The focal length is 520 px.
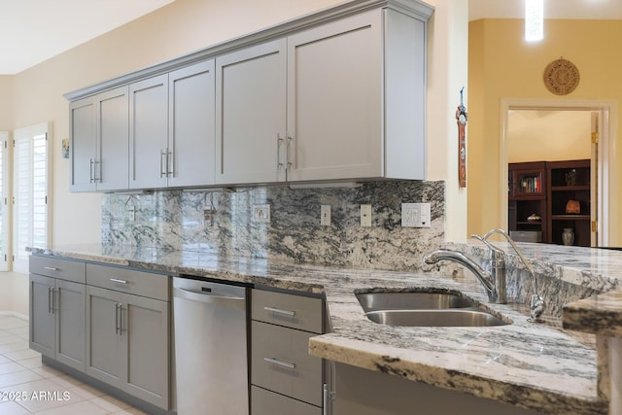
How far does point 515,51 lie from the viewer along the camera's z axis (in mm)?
4156

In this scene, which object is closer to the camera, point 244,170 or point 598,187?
point 244,170

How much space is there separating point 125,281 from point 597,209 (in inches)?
147

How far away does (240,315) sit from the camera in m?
2.36

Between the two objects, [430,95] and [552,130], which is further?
[552,130]

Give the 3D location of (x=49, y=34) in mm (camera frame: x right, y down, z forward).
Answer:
(-2352, -1553, 4629)

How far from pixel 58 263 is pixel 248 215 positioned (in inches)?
58.0

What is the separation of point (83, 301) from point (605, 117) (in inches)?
166

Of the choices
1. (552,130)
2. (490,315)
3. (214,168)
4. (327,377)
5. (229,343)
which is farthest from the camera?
(552,130)

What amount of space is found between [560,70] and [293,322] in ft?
10.8

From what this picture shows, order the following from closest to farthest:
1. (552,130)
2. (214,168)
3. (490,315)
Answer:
(490,315) < (214,168) < (552,130)

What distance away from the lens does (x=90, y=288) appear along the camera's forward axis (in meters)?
3.33

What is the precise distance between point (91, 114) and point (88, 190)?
583mm

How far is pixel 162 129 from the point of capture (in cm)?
334

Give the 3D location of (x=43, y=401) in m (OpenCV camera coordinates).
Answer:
(-1.66, 1.20, 3.20)

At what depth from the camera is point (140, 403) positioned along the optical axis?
9.98ft

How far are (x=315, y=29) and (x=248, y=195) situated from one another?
46.8 inches

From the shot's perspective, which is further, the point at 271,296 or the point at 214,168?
the point at 214,168

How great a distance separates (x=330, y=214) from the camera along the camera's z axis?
2805 millimetres

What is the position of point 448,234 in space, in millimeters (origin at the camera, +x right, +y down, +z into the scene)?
(645, 128, 2418)

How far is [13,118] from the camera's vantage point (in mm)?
5898

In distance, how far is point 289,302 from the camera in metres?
2.15

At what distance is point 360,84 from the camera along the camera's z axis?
2.31 metres
